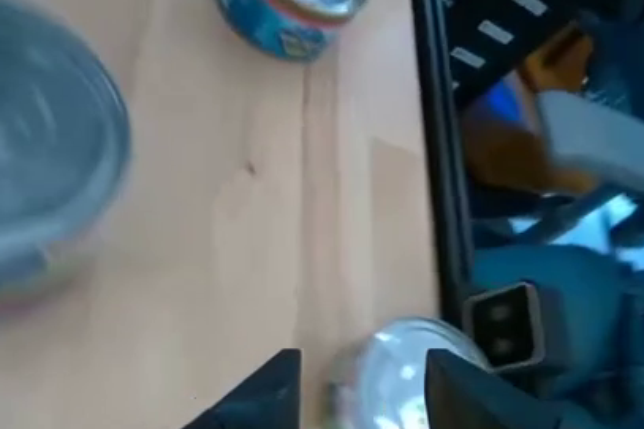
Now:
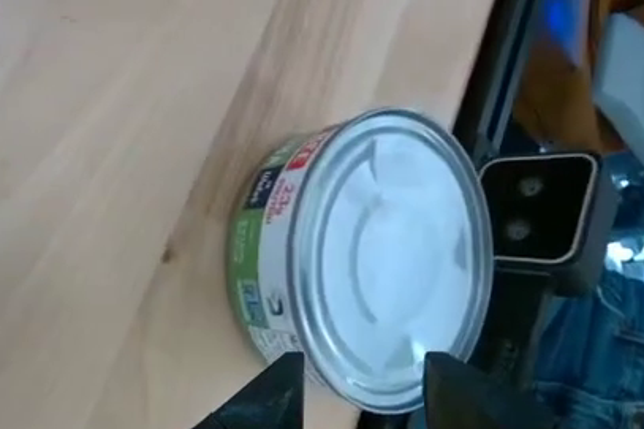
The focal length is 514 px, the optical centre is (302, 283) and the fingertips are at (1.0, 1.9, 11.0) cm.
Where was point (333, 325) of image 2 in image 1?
out of view
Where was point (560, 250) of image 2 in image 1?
[530, 356]
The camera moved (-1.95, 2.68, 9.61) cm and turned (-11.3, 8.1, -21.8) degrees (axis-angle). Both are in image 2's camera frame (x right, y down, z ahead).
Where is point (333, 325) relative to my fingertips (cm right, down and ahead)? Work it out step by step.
Same point in image 1: out of view, so can't triangulate
Estimated depth ≈ 12.5 cm
Right of the camera = (x - centre x) * depth / focal length = (333 - 302) * 12.5 / 514 = 0.8 cm
Down from the camera = (y - centre y) * depth / focal length = (325 - 283) * 12.5 / 514 = 1.0 cm
From the fingertips = (right, down, depth) - fingertips = (0.8, 1.0, 12.5) - (1.0, 1.9, 11.0) = (-0.2, -0.9, 1.5) cm
Would the fingertips close on that exact spot? no
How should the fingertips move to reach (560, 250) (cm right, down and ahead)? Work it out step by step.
Same point in image 1: (530, 356)
Lens distortion: small
With the camera's turn undone = (530, 356) rotated by (11.3, -8.1, 21.8) degrees = (424, 316)
Disparity in x = 424 - 560 = -136 px
Pixels from centre = 424 - 302 = 122 px
Depth = (focal length * move right - pixels from centre * move ahead) / disparity = (514 * (-1.95) - 122 * 9.61) / (-136) = (-1002.3 - 1172.42) / (-136) = -2174.72 / (-136) = 16.0 cm
Right of the camera = (x - centre x) * depth / focal length = (560 - 302) * 16.0 / 514 = 8.0 cm
Down from the camera = (y - centre y) * depth / focal length = (250 - 283) * 16.0 / 514 = -1.0 cm
From the fingertips = (right, down, depth) - fingertips = (8.0, -1.0, 16.0) - (1.0, 1.9, 11.0) = (7.0, -2.9, 5.0) cm
Would the fingertips close on that exact spot? no
